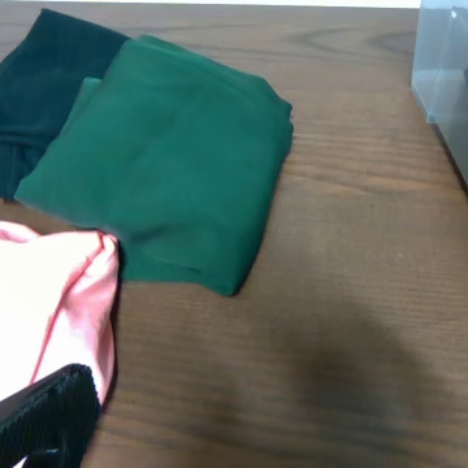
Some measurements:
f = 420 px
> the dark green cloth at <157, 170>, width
approx. 124 mm
